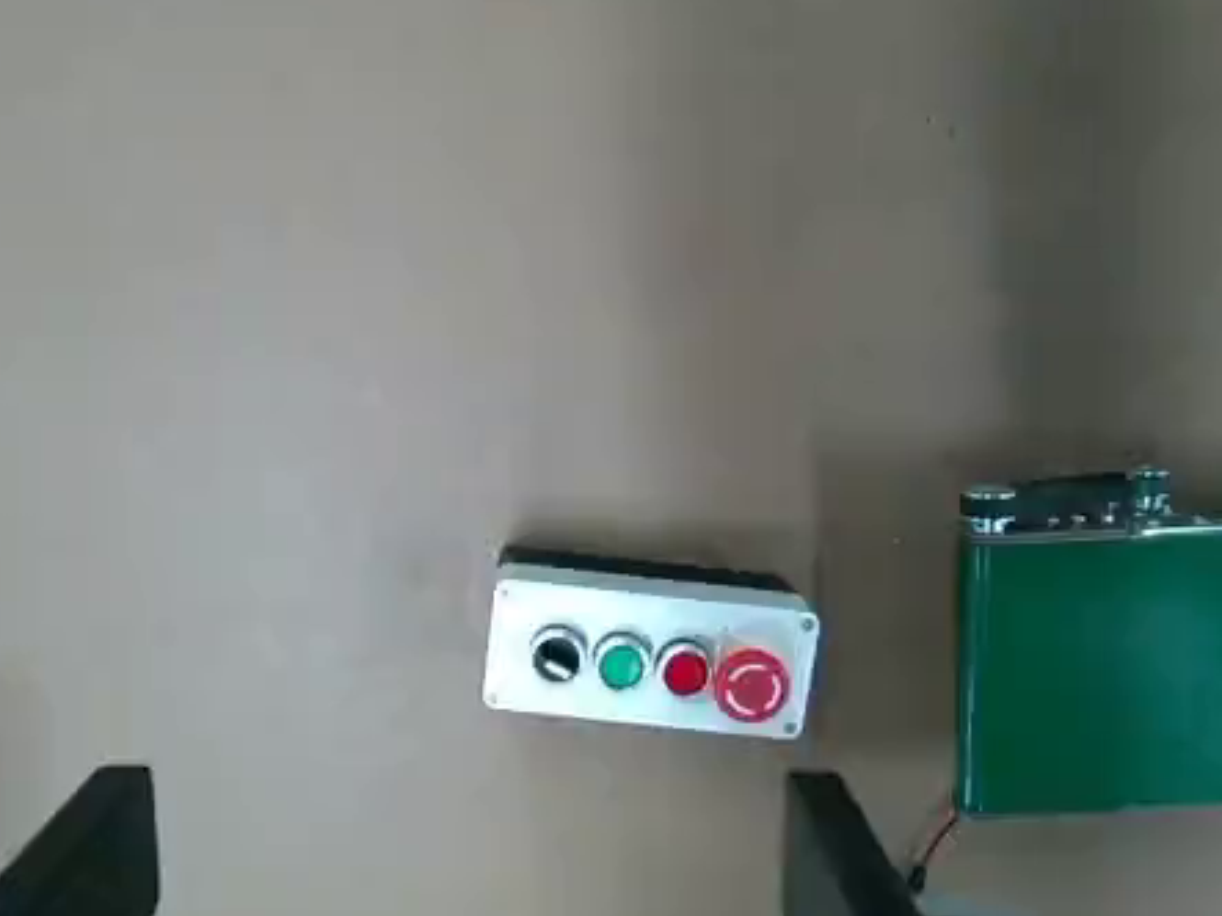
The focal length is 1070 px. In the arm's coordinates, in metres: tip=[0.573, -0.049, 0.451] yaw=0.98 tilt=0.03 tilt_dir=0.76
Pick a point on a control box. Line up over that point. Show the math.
Control box: at (599, 638)
Where the gripper would land: (510, 423)
Error right in the image ≈ 0.045 m
Error up in the image ≈ -0.105 m
Image right, in the arm's axes = (cos(yaw), sin(yaw)) = (cos(0.98), sin(0.98)) = (0.557, 0.830)
Image up, in the arm's axes = (-sin(yaw), cos(yaw)) = (-0.830, 0.557)
Move = error right · image right + error up · image up = 0.045 · (0.557, 0.830) + (-0.105) · (-0.830, 0.557) = (0.112, -0.021) m
Goal = tip + move = (0.573, -0.049) + (0.112, -0.021) = (0.685, -0.070) m
Distance to move = √(0.112² + (-0.021)²) = 0.114 m
Already lined up (within 0.02 m)? 0.114 ≥ 0.02, so no
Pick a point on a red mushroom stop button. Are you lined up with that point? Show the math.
Red mushroom stop button: at (754, 685)
Where the gripper would land: (510, 423)
Error right in the image ≈ 0.122 m
Error up in the image ≈ -0.125 m
Image right, in the arm's axes = (cos(yaw), sin(yaw)) = (cos(0.98), sin(0.98)) = (0.557, 0.830)
Image up, in the arm's axes = (-sin(yaw), cos(yaw)) = (-0.830, 0.557)
Move = error right · image right + error up · image up = 0.122 · (0.557, 0.830) + (-0.125) · (-0.830, 0.557) = (0.172, 0.032) m
Goal = tip + move = (0.573, -0.049) + (0.172, 0.032) = (0.745, -0.017) m
Distance to move = √(0.172² + 0.032²) = 0.175 m
Lined up (within 0.02 m)? 0.175 ≥ 0.02, so no
